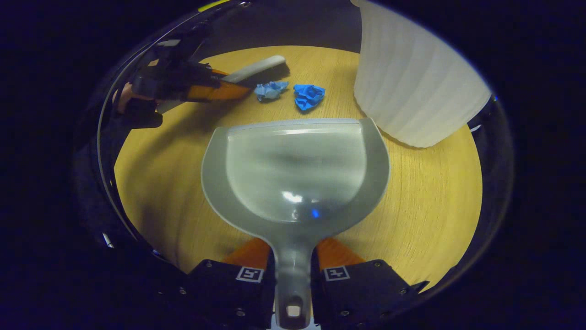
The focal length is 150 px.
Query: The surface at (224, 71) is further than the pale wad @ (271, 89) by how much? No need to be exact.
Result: My estimate is 92 mm.
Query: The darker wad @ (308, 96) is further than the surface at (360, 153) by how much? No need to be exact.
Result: My estimate is 24 mm.
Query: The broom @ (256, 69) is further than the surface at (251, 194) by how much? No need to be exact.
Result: My estimate is 32 mm.
